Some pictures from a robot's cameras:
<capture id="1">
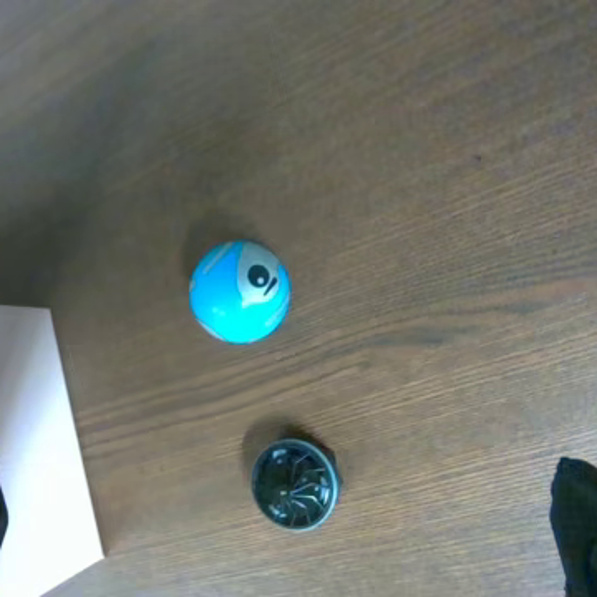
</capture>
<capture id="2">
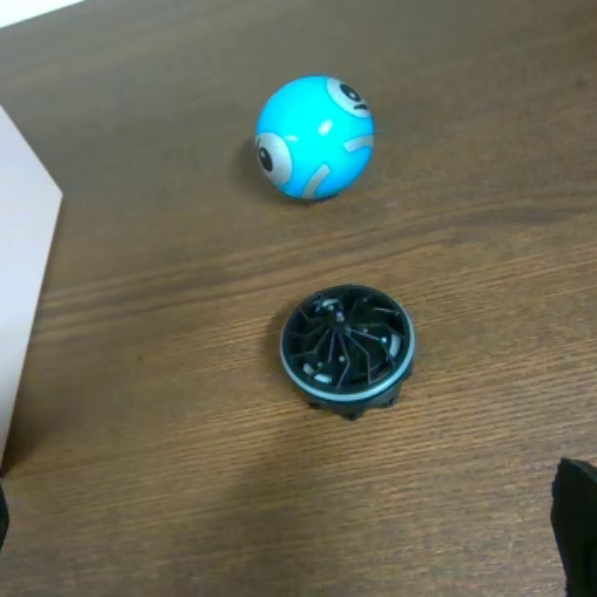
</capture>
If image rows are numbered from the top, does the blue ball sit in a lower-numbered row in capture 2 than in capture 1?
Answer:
Yes.
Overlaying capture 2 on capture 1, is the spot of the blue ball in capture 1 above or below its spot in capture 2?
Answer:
Below.
